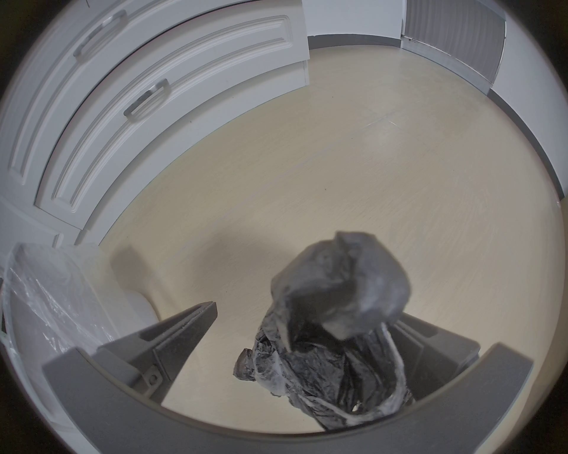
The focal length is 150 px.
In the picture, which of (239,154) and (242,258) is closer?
(242,258)

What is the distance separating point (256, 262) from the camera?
0.653ft

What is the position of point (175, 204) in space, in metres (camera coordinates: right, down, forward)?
(-0.221, -0.048, 0.270)

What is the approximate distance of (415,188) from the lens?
195mm

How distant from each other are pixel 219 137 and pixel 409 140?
423 millimetres

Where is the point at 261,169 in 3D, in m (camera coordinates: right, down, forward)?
(-0.039, -0.101, 0.256)

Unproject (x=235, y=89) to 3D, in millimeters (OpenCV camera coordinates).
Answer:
(-113, -323, 275)

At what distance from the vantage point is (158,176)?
0.32 meters

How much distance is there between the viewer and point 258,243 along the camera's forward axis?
208mm

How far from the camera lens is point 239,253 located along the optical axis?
20.8 centimetres

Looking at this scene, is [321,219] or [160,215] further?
[160,215]

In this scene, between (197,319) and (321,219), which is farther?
(321,219)

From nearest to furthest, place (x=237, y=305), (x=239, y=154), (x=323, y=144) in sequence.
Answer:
(x=237, y=305), (x=323, y=144), (x=239, y=154)

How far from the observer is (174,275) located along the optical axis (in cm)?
21.5

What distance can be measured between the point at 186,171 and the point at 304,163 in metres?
0.26

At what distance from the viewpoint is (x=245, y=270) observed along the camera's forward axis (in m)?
0.20

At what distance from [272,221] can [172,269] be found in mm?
191

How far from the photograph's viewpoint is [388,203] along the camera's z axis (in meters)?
0.20

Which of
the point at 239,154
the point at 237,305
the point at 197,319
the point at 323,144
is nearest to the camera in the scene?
the point at 197,319

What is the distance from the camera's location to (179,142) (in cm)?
29.9

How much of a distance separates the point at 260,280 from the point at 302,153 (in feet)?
0.72

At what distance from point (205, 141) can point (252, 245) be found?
0.30 metres

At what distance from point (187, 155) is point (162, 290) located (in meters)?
0.31
